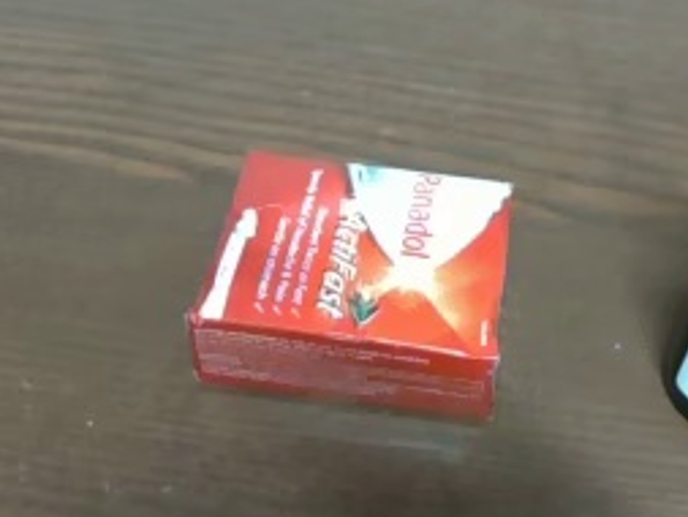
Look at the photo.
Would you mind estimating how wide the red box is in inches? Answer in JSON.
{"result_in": 3.1}
